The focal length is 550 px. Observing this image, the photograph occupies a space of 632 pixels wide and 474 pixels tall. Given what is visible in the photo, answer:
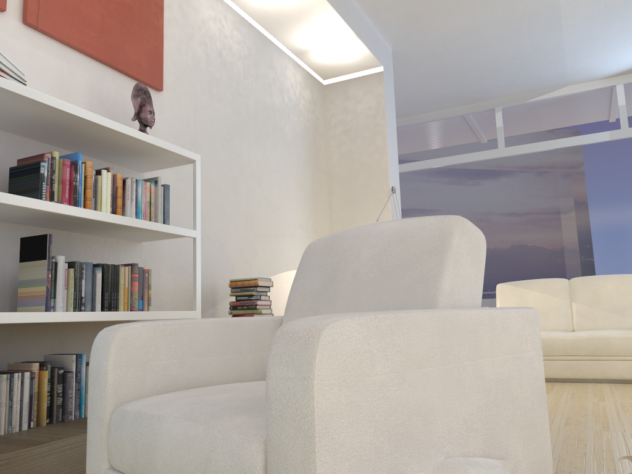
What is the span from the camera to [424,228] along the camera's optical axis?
155 centimetres

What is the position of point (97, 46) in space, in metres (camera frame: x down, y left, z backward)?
(-1.11, 1.27, -3.19)

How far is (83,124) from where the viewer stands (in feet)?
8.53

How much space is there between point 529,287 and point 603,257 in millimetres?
2646

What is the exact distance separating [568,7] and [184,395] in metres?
5.74

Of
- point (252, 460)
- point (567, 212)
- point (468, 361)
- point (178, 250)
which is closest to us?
point (252, 460)

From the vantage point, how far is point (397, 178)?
19.7 ft

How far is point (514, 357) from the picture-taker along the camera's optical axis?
1317 millimetres

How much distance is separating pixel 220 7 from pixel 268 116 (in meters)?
1.01

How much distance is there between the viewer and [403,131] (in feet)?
29.0

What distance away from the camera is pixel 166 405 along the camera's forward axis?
1265 millimetres

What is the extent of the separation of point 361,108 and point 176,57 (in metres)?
2.56

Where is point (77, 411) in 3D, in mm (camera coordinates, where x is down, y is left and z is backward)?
(773, 1054, -2417)

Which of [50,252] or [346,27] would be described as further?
[346,27]

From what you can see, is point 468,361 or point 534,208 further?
point 534,208

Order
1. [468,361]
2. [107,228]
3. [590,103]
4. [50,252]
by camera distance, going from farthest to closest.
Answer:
[590,103] > [107,228] > [50,252] > [468,361]

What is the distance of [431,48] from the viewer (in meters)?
6.28

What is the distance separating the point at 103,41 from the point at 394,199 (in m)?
3.28

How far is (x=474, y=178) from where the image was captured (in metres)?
13.2

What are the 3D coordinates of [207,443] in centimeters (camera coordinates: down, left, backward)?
(40, 21, -105)

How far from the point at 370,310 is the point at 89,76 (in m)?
2.47

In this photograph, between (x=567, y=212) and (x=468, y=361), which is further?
(x=567, y=212)

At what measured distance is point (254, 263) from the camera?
456 cm
